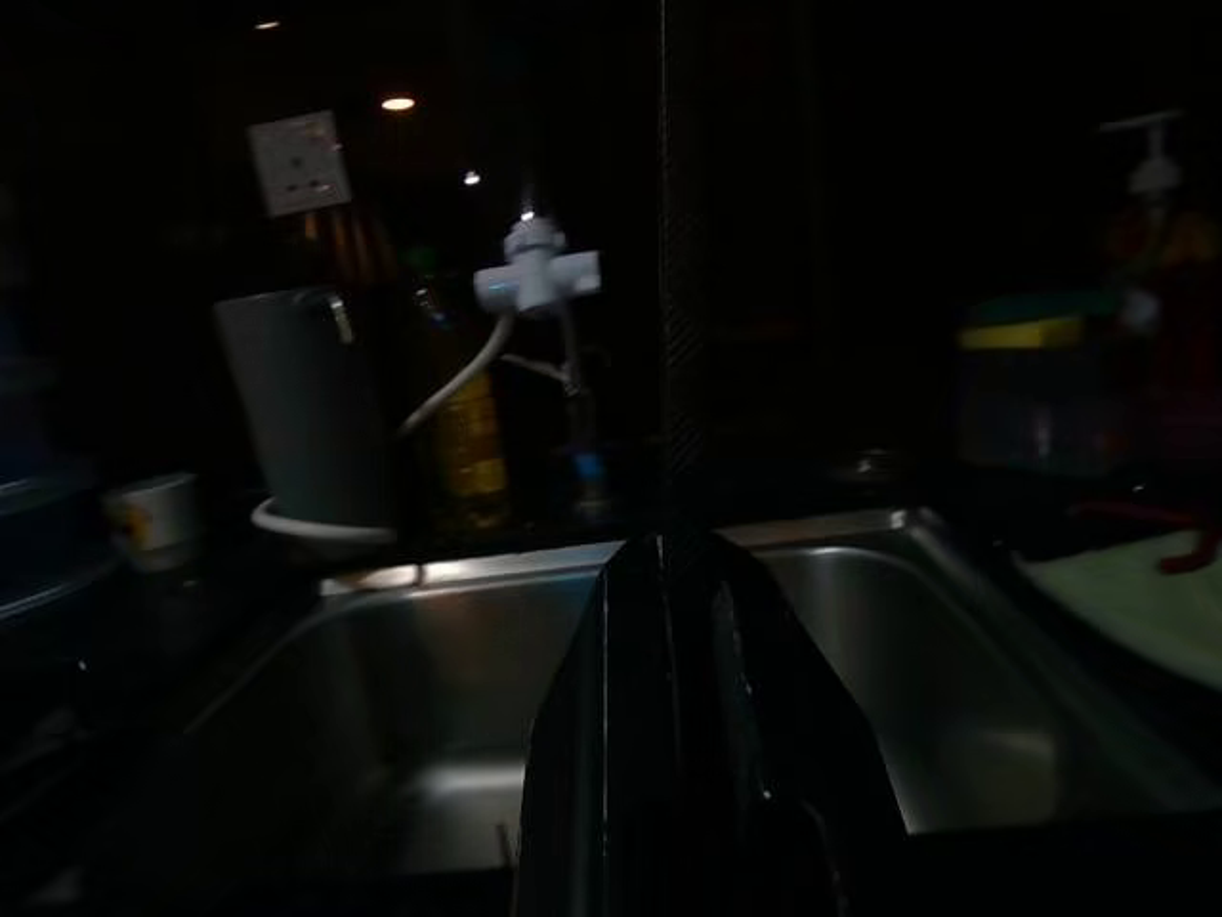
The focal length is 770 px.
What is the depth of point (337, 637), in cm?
64.1
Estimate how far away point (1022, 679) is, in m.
0.39
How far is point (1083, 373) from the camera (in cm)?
58.1
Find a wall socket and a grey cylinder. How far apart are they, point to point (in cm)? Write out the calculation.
Wall socket: at (298, 153), depth ≈ 69.9 cm
Grey cylinder: at (298, 363), depth ≈ 63.5 cm
Offset across the image ≈ 20.0 cm
Depth offset = 69.9 − 63.5 = 6.4 cm
Distance = √(offset across the image² + depth offset²) = √(20.0² + 6.4²) = 21.0 cm
